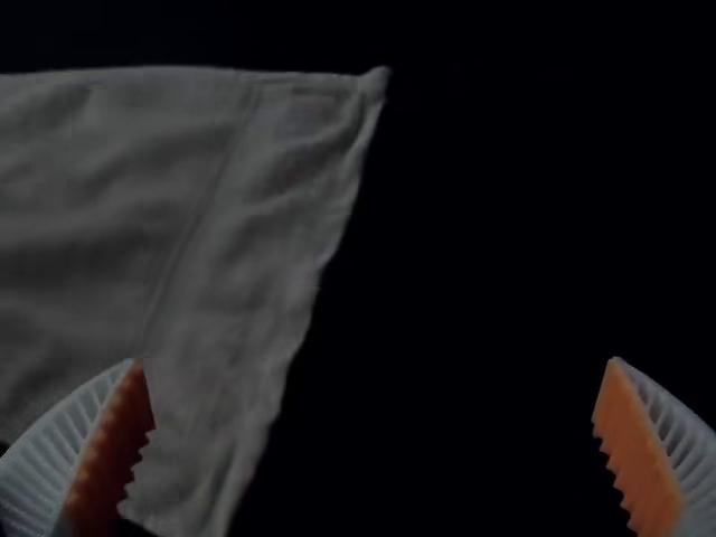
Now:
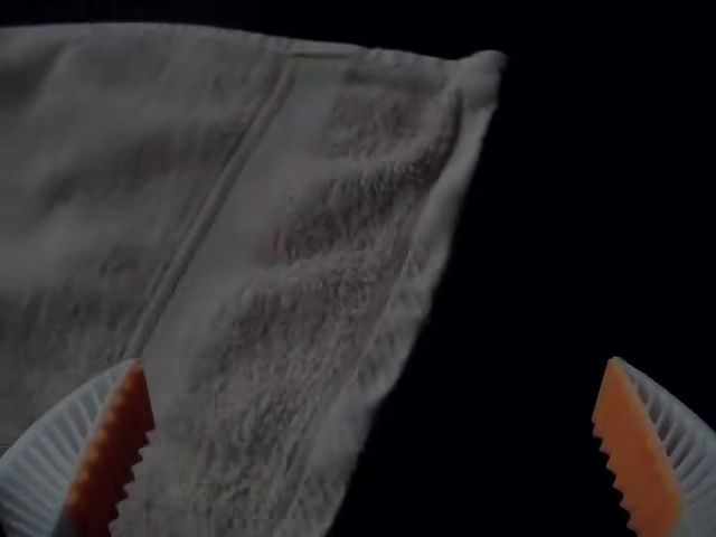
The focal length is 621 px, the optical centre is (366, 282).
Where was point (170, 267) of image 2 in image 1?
[190, 216]
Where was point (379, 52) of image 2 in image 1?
[313, 75]
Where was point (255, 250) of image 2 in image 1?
[243, 198]
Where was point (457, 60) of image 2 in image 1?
[361, 75]
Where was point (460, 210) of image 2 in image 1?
[366, 163]
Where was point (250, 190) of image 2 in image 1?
[237, 166]
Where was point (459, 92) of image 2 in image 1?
[363, 94]
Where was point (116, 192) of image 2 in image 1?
[149, 177]
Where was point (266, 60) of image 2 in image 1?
[240, 87]
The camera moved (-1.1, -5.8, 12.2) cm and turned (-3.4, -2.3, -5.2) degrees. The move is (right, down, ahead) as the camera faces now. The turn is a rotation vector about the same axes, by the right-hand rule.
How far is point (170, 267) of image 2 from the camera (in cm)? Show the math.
Same point in image 1: (190, 216)
Lens distortion: too large to triangulate
Depth by eye ≈ 20.5 cm
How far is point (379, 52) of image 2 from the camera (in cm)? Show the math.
Same point in image 1: (313, 75)
Lens distortion: too large to triangulate
Depth by eye ≈ 23.2 cm
